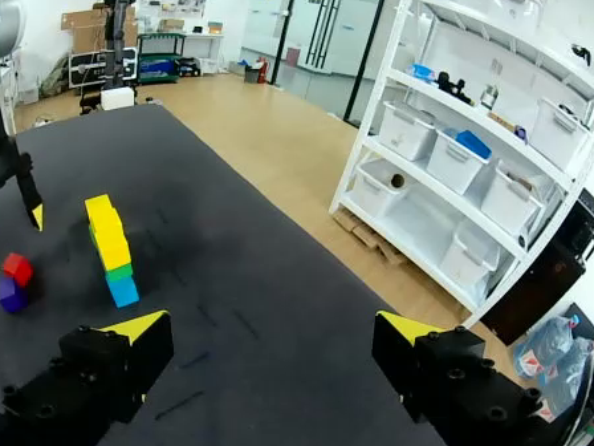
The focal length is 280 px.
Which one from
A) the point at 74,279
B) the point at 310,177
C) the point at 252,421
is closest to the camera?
the point at 252,421

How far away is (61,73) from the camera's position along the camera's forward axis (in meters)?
2.184

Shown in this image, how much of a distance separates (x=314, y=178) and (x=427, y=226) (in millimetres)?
913

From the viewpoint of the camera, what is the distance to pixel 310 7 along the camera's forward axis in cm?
299.7

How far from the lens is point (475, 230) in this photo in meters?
1.368

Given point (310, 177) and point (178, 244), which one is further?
point (310, 177)

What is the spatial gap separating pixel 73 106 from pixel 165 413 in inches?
131.62

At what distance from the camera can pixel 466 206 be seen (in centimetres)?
117.2

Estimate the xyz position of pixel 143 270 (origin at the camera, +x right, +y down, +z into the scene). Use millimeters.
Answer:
(-196, 62, 320)

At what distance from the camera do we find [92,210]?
0.252 metres

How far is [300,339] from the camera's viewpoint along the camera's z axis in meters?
0.311

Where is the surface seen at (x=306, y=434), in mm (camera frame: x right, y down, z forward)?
(13, 212, 223)

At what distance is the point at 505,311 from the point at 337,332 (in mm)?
1505

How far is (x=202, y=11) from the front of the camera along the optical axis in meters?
3.054

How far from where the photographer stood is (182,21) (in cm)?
292.7

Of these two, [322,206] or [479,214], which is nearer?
[479,214]

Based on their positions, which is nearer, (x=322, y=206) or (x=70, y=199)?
(x=70, y=199)

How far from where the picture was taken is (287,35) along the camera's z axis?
135.85 inches

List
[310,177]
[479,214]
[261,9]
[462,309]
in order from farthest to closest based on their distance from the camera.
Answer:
[261,9] > [310,177] > [462,309] > [479,214]

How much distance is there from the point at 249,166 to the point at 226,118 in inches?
35.89

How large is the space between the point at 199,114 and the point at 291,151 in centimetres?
105.4

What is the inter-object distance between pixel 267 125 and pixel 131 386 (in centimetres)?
283.8

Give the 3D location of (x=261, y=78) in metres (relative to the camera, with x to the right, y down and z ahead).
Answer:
(-0.518, -2.204, 3.874)
